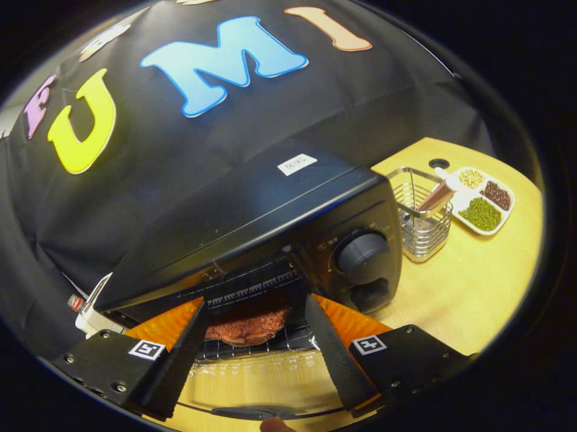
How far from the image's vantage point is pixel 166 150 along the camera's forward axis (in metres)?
0.353

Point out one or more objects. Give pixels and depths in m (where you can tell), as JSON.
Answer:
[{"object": "wire basket", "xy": [422, 219]}, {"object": "wire rack", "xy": [251, 281]}, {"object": "black electric oven", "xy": [251, 222], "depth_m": 0.116}]

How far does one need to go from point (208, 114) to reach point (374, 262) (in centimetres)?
42.9

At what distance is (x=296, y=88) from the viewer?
0.342 m

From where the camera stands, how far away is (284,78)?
0.329m

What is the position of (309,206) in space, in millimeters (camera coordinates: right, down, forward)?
(11, -6, 101)

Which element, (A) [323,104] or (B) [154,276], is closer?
(B) [154,276]

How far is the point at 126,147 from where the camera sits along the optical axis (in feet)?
1.036

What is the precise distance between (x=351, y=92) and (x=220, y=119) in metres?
0.315

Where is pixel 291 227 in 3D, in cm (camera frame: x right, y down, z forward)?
(0.2, 0.6, 9.7)

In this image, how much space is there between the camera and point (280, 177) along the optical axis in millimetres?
159

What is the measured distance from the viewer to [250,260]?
102 millimetres

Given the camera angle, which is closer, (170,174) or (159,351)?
(159,351)

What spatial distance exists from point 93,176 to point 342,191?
0.592 metres

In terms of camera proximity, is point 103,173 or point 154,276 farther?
point 103,173

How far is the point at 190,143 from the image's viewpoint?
1.182 ft

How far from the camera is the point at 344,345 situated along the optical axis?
73 millimetres

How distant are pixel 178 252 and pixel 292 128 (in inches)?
14.48
